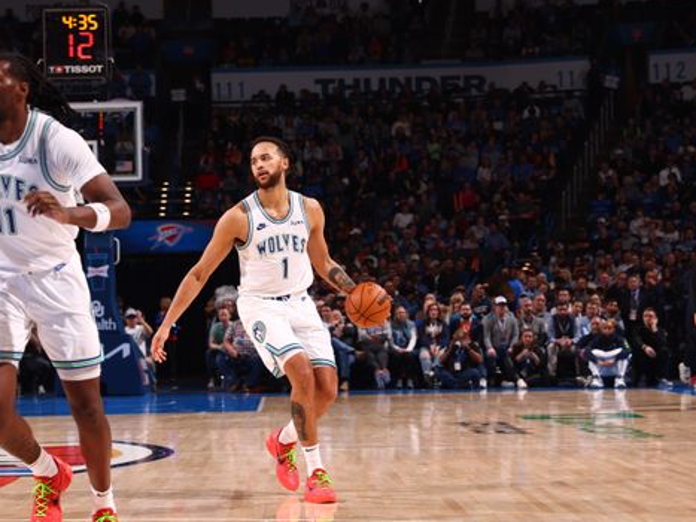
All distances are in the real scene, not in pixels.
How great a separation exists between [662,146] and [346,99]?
265 inches

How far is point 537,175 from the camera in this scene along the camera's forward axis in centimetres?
2667

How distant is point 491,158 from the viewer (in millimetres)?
26936

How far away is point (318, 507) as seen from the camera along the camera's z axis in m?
7.43

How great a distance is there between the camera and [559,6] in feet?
101

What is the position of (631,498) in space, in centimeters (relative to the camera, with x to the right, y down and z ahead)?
(152, 128, 754)

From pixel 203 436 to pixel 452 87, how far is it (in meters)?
18.1

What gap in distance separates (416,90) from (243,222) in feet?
70.4

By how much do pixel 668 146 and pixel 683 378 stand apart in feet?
25.6

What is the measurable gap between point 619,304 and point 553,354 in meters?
1.29

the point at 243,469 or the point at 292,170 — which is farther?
the point at 292,170

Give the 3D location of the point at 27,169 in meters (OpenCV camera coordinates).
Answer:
(-1.34, -0.38, 5.73)

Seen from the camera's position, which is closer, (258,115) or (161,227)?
(161,227)

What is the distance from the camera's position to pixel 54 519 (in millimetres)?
6130

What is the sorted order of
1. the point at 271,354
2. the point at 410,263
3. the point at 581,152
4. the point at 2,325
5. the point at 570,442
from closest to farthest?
the point at 2,325 → the point at 271,354 → the point at 570,442 → the point at 410,263 → the point at 581,152

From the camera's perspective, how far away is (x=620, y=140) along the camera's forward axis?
27.5 meters

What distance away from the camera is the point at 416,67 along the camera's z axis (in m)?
29.3

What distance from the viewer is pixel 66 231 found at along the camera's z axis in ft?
19.4

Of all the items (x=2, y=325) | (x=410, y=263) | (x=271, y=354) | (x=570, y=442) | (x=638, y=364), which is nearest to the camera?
(x=2, y=325)

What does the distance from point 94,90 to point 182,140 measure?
1231 centimetres

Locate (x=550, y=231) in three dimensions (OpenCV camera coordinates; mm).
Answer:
(3713, -535, 25624)

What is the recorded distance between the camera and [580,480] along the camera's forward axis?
837 cm
